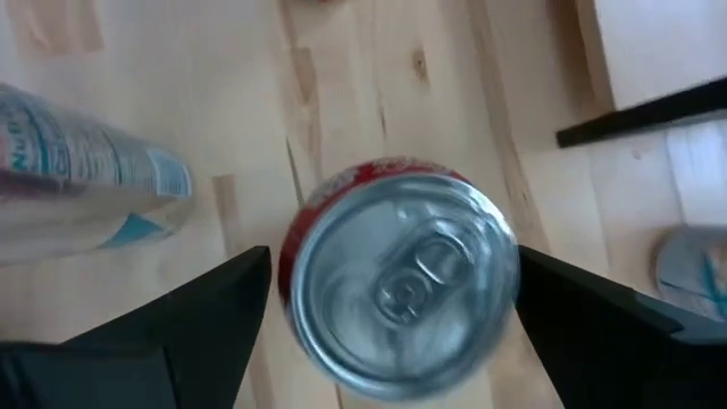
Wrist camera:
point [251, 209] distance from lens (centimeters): 20
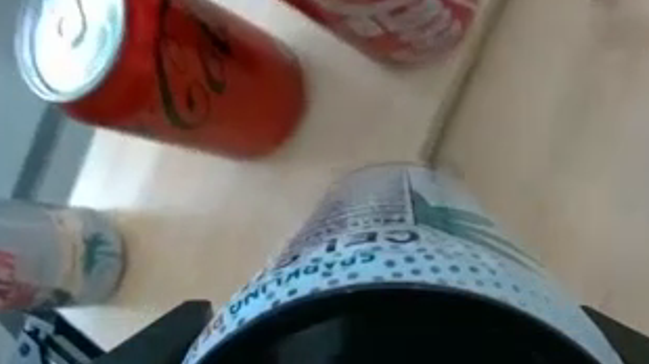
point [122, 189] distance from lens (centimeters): 39
